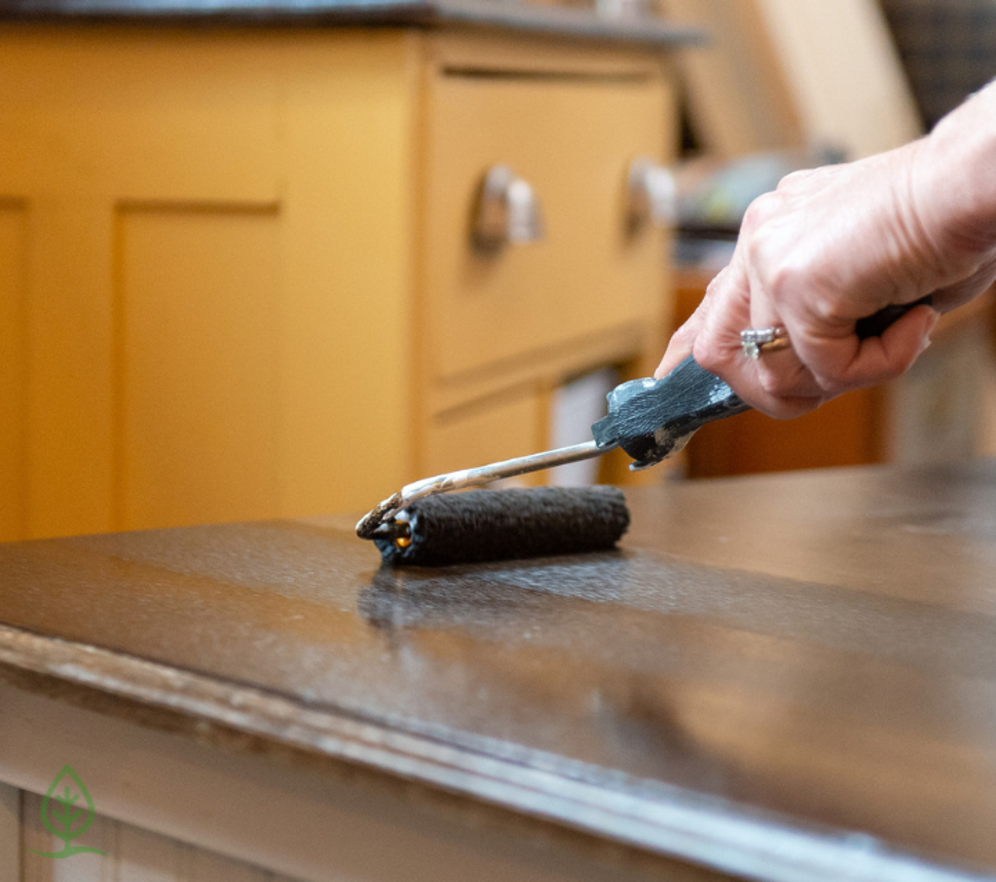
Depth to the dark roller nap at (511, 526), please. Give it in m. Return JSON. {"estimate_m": 0.82}
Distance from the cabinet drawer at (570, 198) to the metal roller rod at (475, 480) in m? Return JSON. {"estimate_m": 0.63}
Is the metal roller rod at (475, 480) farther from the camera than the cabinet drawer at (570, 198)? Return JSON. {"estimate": false}
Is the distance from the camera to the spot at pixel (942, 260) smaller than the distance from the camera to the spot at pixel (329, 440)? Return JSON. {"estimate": true}
